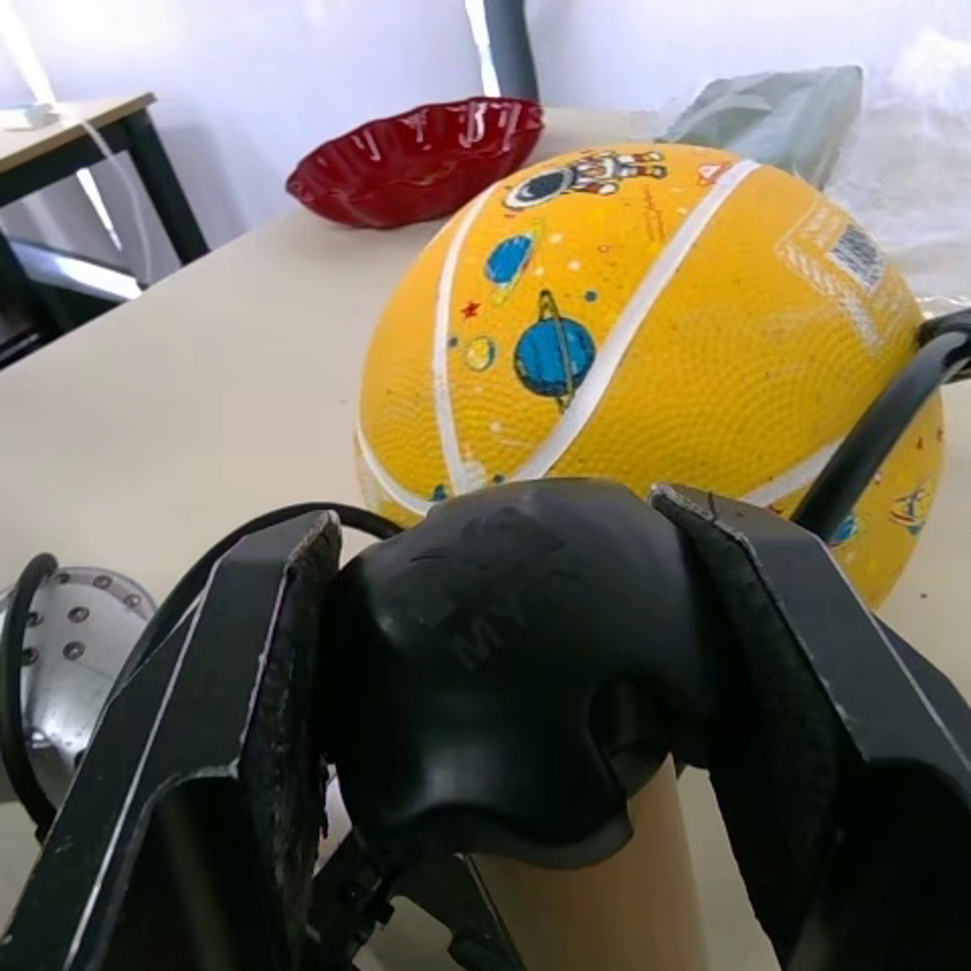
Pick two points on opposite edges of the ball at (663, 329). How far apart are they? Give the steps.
True span: about 15.4 cm
Edges: (376, 337), (920, 322)
Apparent span = sqrt((920 - 376)^2 + (337 - 322)^2) = 544 px
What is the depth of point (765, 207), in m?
0.21
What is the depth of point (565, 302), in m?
0.20
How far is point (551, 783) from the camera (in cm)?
6.4
